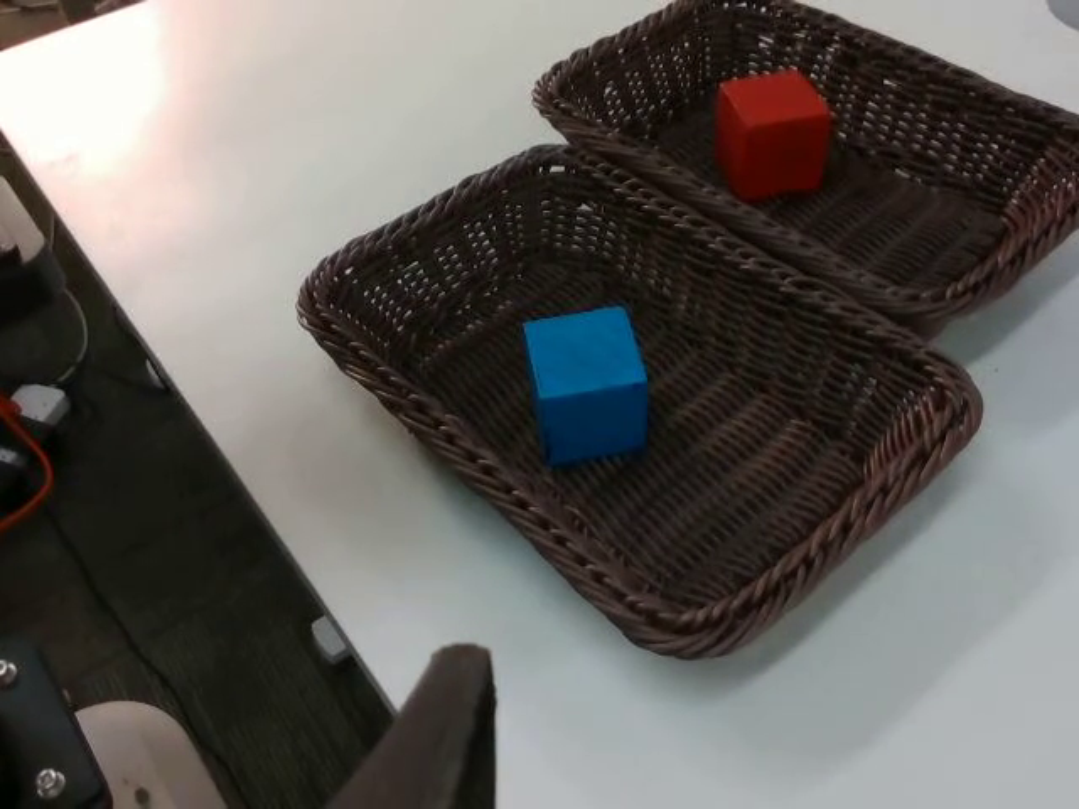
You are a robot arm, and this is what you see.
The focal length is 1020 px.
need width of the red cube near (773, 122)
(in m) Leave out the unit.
0.066
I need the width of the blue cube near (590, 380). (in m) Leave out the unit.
0.050
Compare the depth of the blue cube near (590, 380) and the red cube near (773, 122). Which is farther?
red cube
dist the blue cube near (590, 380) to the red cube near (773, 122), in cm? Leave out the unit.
21.1
